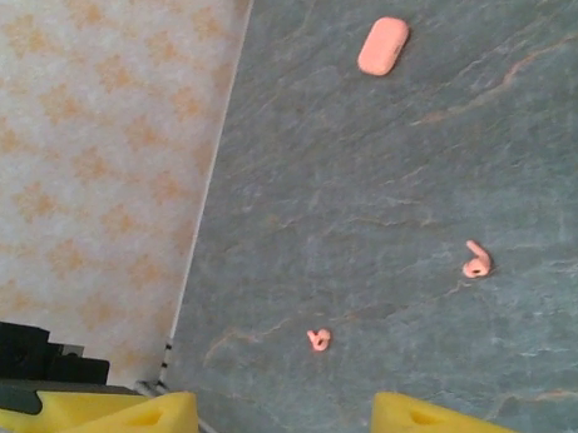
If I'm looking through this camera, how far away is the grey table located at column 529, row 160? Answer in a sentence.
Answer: From where the picture was taken, the grey table located at column 529, row 160 is about 15.3 inches away.
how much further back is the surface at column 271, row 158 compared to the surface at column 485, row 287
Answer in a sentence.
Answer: The depth of the surface at column 271, row 158 exceeds that of the surface at column 485, row 287 by 10.2 inches.
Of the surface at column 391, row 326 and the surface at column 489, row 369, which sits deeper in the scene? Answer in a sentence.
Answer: Of the pair the surface at column 391, row 326 and the surface at column 489, row 369, the one farther out is the surface at column 391, row 326.
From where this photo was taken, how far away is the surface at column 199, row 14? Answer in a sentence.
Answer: The depth of the surface at column 199, row 14 is 32.3 inches.
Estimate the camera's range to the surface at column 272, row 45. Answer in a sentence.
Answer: The surface at column 272, row 45 lies at roughly 28.0 inches from the camera.
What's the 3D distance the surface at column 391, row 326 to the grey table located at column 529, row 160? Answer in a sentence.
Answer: Measured point to point, the surface at column 391, row 326 and the grey table located at column 529, row 160 are 7.3 inches apart.
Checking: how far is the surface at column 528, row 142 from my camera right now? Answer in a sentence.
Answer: The camera is separated from the surface at column 528, row 142 by 15.5 inches.
